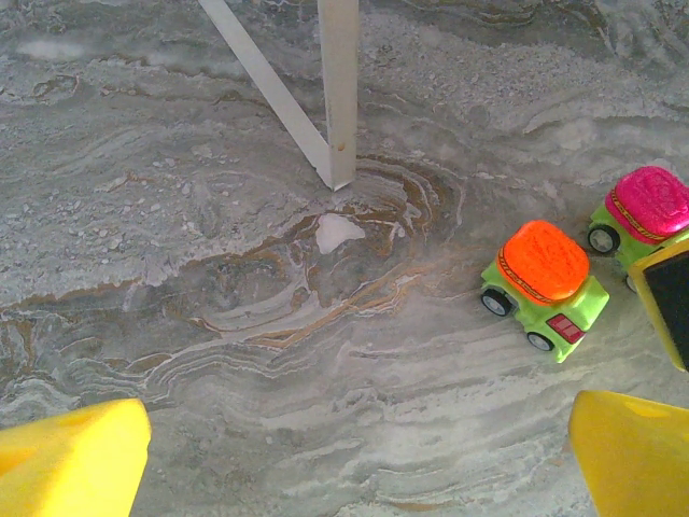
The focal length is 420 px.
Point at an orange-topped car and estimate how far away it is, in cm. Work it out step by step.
Location: (539, 280)
Edge pixels: (499, 249), (592, 324)
Apparent size = sqrt((592 - 499)^2 + (324 - 249)^2) = 119 px
Real size: about 4.2 cm
Depth = focal length * real size / apparent size = 420 * 4.2 / 119 = 14.8 cm
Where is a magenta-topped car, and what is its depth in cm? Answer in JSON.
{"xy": [642, 218], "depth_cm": 16.5}
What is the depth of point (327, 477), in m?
0.157
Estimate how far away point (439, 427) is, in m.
0.165
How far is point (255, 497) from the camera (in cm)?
15.4
